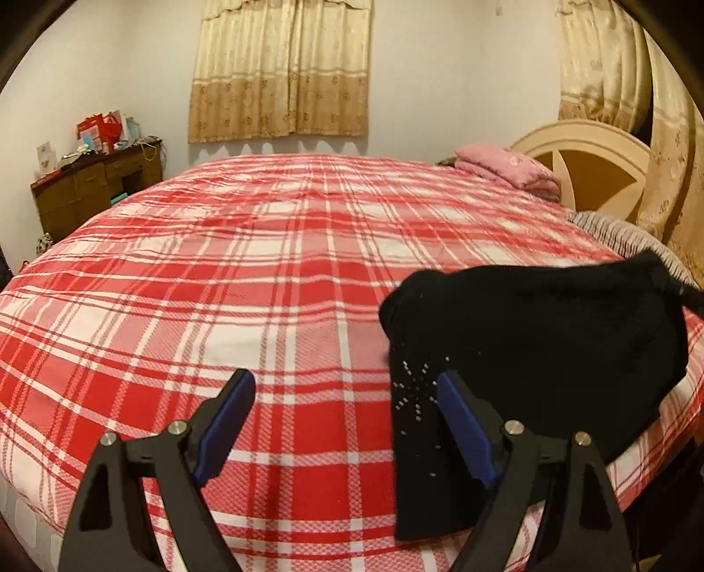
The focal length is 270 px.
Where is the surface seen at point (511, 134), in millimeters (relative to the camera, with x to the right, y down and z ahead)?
(1221, -1206, 1403)

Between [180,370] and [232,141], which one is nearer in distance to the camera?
[180,370]

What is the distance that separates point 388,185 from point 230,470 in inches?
27.07

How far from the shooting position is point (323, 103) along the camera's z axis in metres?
1.715

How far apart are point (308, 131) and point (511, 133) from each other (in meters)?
1.570

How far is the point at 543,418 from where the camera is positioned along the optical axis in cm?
12.1

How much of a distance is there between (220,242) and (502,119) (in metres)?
2.231

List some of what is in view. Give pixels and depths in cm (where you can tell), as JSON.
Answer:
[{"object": "wooden dresser", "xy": [97, 185]}, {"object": "cream headboard", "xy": [590, 163]}, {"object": "folded pink blanket", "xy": [506, 170], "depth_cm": 103.6}, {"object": "red plaid bed", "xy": [273, 264], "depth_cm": 28.0}]

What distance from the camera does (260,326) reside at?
0.649 feet

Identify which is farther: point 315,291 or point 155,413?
point 315,291

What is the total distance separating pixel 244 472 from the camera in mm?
114

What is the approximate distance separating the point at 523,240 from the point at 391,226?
27.9 cm

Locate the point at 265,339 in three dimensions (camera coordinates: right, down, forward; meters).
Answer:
(-0.056, 0.028, 0.187)

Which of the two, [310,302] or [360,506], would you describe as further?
[310,302]

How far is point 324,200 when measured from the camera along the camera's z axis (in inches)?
19.12

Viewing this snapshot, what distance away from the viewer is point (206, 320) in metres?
0.196

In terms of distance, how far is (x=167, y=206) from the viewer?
0.427 meters

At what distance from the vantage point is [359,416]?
0.148 meters
